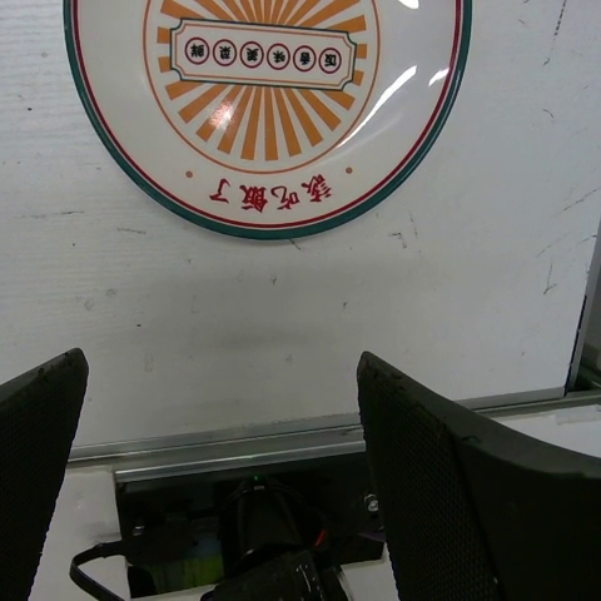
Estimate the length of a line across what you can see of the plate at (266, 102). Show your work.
Physical size ≈ 18.6 cm
Opposite edges: (90, 118), (446, 118)
Apparent size = 446 − 90 = 356 px
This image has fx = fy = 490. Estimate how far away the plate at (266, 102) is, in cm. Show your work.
Depth = focal length × physical size ÷ apparent size = 490 × 18.6 ÷ 356 = 25.6 cm
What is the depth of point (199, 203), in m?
0.261
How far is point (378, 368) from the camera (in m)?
0.129
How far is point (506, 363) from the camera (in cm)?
35.9
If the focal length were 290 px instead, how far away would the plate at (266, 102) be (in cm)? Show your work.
Depth = focal length × physical size ÷ apparent size = 290 × 18.6 ÷ 356 = 15.2 cm
